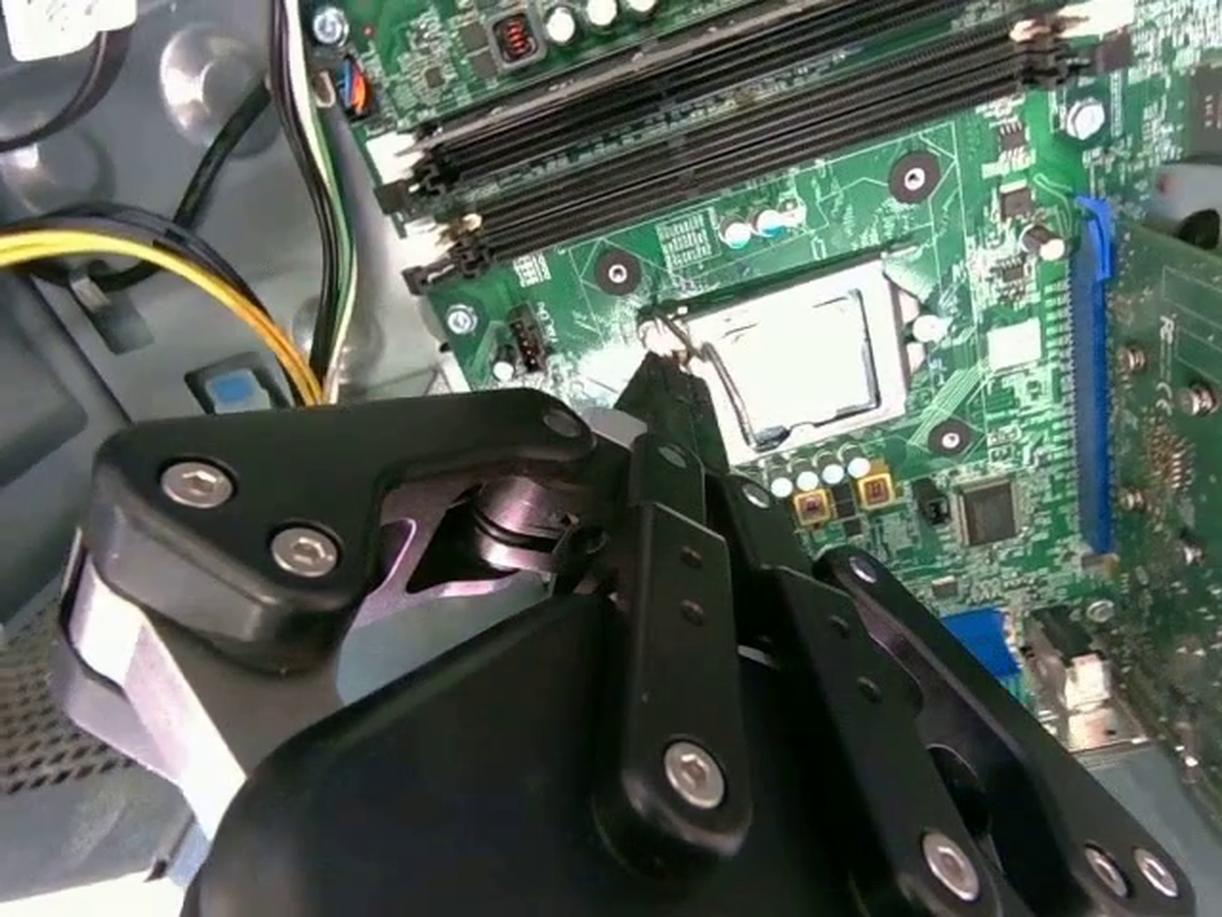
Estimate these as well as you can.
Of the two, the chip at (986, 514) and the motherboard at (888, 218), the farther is the chip.
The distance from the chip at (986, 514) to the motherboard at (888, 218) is 9.7 cm.
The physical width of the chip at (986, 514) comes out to 1.6 cm.
